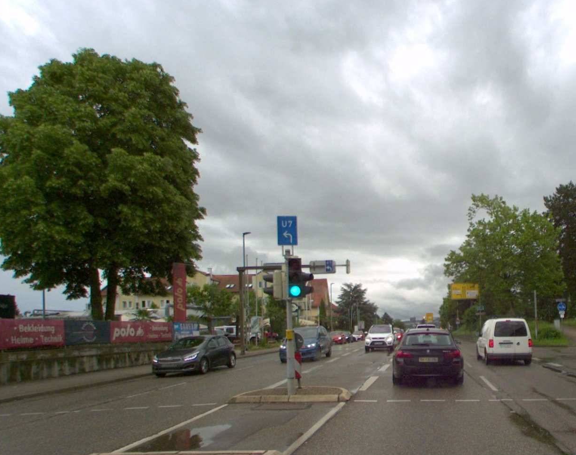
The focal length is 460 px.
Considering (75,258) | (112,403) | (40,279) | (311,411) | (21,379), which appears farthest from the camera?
(40,279)

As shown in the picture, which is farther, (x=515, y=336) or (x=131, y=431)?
(x=515, y=336)

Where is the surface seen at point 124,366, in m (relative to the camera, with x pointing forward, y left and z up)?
(21.88, 6.76, -6.05)

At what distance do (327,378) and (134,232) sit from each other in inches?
698

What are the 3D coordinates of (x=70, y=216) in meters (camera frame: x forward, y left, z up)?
(27.88, 10.41, 0.20)

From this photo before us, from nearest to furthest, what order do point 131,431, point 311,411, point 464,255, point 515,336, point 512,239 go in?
1. point 131,431
2. point 311,411
3. point 515,336
4. point 512,239
5. point 464,255

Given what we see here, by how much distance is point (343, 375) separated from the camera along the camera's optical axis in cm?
1348

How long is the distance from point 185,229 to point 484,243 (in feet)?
81.7

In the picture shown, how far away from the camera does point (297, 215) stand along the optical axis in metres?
10.2

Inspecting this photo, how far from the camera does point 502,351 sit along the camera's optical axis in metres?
14.7

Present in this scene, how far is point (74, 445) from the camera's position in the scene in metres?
6.77

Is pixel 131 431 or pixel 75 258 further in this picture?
pixel 75 258

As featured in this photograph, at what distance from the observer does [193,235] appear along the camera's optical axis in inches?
1334

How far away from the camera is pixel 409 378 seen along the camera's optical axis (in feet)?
35.6

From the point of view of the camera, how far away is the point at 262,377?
14.9 m

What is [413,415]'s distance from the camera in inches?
276

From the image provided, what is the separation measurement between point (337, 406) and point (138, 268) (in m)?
28.4

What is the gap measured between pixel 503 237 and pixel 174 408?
34.5m

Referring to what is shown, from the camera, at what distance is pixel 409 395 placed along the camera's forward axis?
8.96 m

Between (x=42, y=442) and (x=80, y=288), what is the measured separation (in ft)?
91.7

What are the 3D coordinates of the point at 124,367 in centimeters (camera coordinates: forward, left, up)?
(2174, 672, -609)

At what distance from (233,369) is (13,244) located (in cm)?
1456
